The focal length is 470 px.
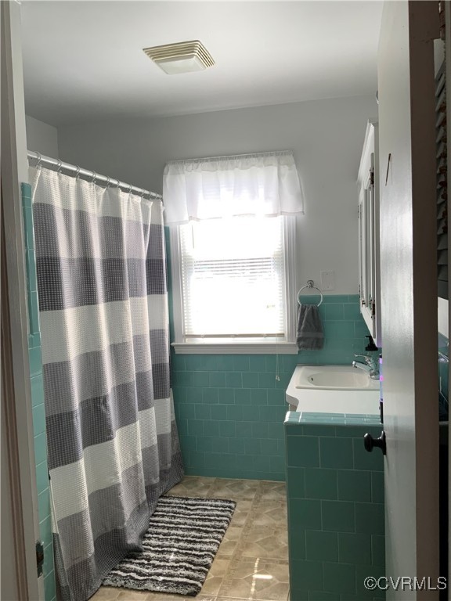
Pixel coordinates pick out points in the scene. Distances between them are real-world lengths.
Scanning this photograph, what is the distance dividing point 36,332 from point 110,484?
1.13 metres

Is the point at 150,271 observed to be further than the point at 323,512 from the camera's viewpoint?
Yes

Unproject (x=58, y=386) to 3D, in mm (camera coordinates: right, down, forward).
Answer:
(-785, 402, 2223)

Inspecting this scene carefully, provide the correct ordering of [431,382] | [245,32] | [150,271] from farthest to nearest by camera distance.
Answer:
[150,271]
[245,32]
[431,382]

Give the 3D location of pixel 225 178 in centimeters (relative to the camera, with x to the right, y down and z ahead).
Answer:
(0, -88, 339)

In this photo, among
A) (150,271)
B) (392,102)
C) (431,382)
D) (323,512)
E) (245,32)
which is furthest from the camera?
(150,271)

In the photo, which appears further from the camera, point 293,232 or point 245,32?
point 293,232

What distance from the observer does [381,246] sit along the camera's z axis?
4.09ft

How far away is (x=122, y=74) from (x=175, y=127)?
85 cm

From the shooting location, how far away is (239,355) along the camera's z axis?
350 cm

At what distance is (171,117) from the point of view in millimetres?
3521

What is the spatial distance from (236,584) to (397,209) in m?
2.17

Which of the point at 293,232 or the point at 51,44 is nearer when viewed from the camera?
the point at 51,44

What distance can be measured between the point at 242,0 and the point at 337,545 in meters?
2.22

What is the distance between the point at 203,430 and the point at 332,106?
8.26ft

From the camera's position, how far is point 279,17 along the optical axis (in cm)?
213

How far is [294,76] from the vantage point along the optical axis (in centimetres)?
285

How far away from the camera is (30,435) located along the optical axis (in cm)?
102

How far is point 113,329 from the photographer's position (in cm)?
274

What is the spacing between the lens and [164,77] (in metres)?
2.76

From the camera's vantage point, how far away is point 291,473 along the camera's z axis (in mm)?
1852

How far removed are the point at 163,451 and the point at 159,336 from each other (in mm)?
812

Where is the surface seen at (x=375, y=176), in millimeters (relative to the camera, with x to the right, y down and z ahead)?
(498, -413, 1574)
